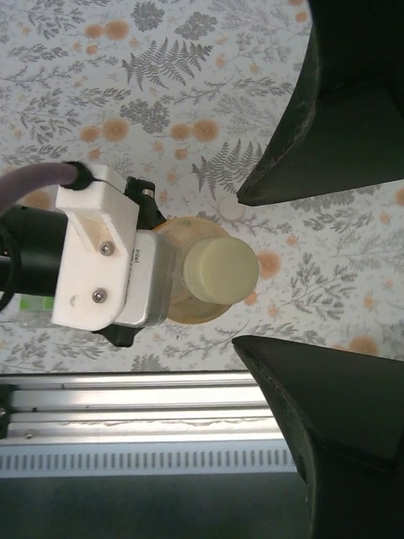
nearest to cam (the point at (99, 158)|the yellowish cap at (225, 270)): yellowish cap at (225, 270)
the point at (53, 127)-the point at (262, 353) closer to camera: point at (262, 353)
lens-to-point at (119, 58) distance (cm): 56
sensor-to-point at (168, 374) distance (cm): 46
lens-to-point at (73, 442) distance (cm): 45
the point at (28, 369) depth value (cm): 47
